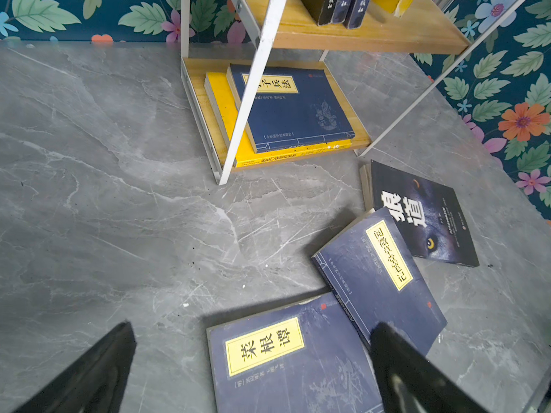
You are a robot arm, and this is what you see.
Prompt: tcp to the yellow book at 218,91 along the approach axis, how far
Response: Estimated 12.1 inches.

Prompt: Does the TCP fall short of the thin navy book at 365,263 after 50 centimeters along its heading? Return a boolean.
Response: False

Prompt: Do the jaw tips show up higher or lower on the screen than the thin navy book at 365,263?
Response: The jaw tips are lower in the image.

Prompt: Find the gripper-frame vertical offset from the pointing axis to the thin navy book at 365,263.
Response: Move the gripper 5.6 inches down.

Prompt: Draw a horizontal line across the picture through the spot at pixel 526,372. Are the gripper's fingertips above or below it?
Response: In the picture, the gripper's fingertips are above the spot at pixel 526,372.

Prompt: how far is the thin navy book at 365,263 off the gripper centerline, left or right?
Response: Roughly 6.0 inches to the right.

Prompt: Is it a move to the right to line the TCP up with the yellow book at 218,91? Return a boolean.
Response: False

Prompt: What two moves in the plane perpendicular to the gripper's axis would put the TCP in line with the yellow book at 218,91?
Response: Shift 2.1 inches to the left and 2.3 inches up.

